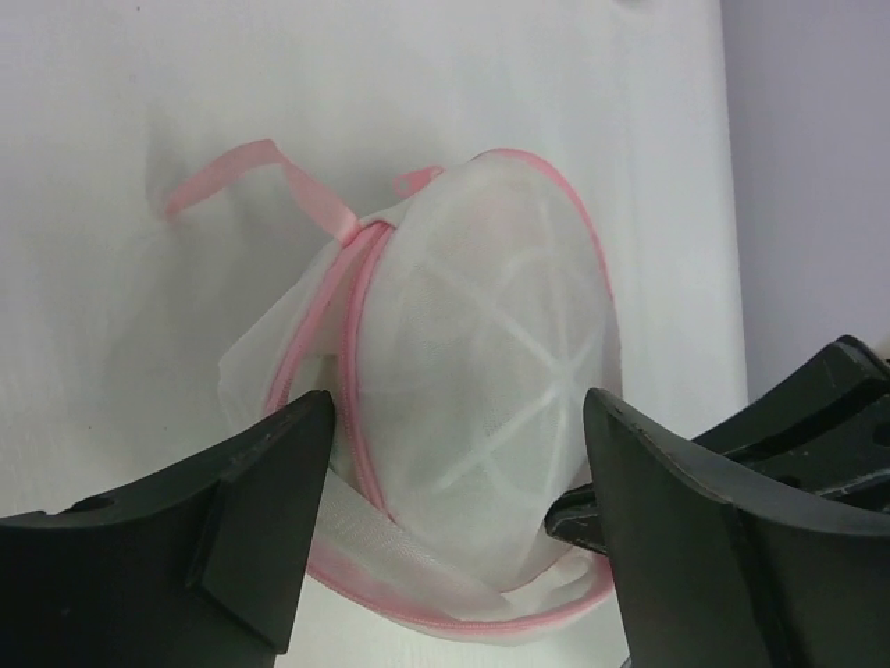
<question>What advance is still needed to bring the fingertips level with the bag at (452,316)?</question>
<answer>Estimated 2.3 cm.</answer>
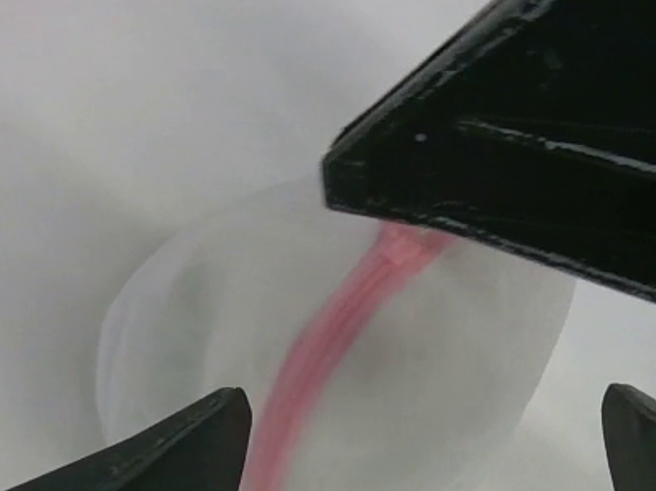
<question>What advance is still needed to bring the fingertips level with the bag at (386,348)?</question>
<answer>Estimated 11.4 cm.</answer>
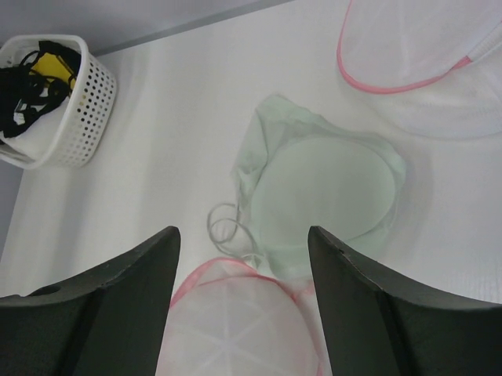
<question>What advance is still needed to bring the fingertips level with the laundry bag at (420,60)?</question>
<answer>Estimated 14.4 cm.</answer>
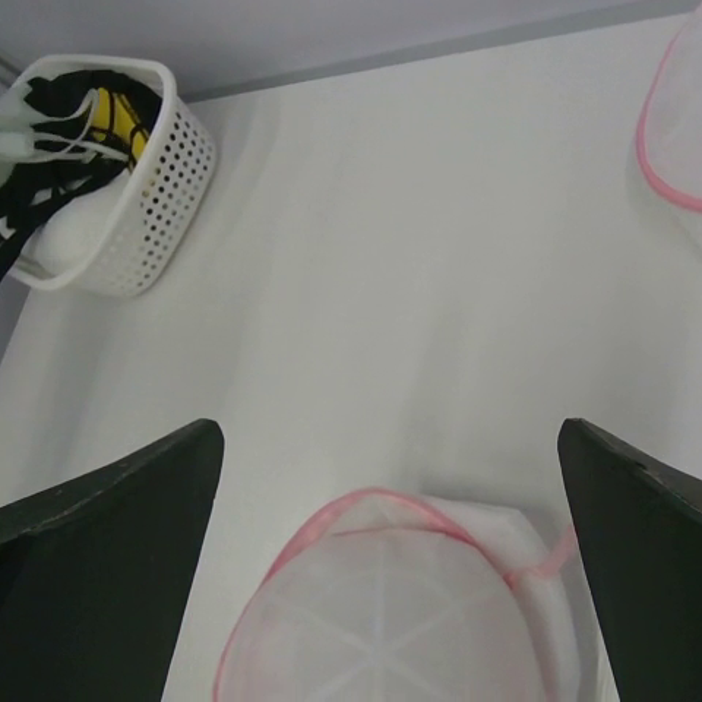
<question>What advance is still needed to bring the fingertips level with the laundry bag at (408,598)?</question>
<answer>Estimated 1.0 cm.</answer>
